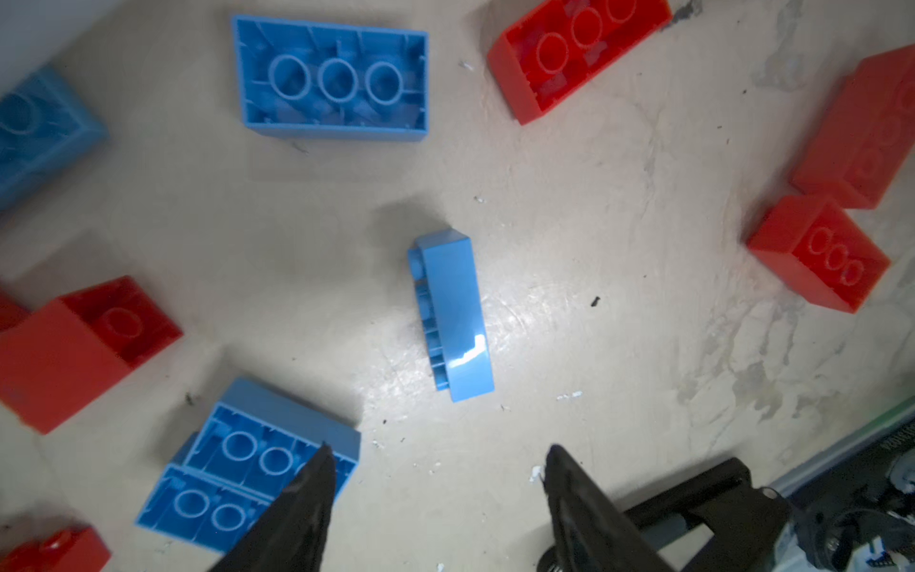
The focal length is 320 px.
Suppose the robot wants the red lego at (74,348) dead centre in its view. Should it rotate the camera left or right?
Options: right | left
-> left
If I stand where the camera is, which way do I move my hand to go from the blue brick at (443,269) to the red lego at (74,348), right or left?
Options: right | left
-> left
